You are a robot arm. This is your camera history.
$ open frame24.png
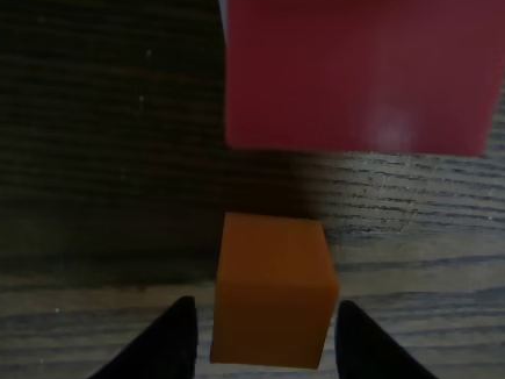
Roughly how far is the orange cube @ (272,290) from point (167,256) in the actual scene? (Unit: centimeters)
4 centimeters

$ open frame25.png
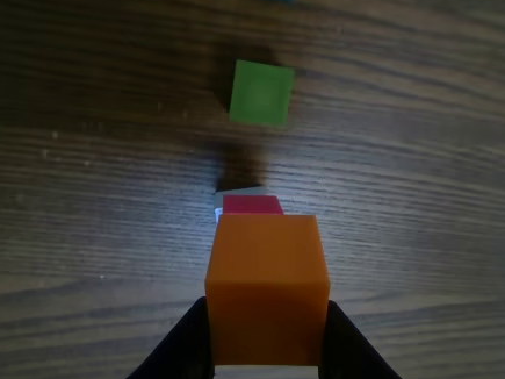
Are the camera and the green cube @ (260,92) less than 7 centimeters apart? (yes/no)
no

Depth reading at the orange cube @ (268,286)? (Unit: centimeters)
8 centimeters

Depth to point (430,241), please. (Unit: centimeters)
22 centimeters

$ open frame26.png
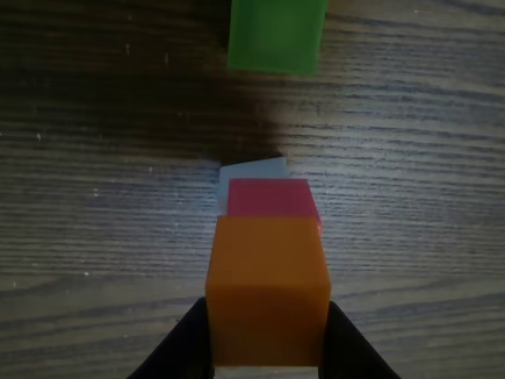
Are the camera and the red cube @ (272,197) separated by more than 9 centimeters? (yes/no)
yes

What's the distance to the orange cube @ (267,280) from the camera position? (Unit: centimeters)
8 centimeters

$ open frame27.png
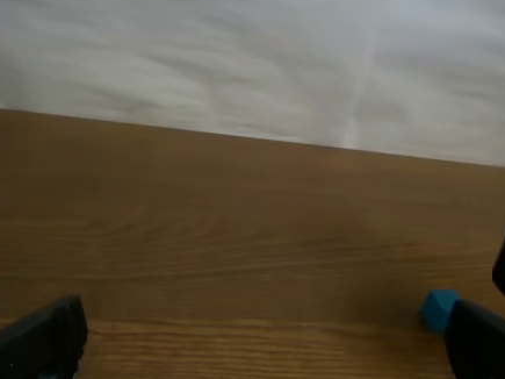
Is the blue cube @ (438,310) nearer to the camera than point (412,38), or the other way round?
the blue cube @ (438,310)

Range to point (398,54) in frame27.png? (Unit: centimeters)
60 centimeters

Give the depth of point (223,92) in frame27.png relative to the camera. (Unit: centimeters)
61 centimeters

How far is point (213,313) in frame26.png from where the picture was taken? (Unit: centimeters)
8 centimeters

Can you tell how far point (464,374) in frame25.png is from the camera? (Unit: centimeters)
25 centimeters

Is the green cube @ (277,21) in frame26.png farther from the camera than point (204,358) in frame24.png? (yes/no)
no

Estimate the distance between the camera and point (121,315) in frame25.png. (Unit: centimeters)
22 centimeters

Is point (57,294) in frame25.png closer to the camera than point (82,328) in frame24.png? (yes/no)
no

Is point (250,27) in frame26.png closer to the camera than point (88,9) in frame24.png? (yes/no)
no

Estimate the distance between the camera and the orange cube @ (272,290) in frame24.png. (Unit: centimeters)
8 centimeters

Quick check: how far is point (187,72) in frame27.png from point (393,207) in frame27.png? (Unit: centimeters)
37 centimeters

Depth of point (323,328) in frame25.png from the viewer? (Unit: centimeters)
8 centimeters

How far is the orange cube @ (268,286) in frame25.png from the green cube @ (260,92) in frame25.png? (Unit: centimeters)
10 centimeters

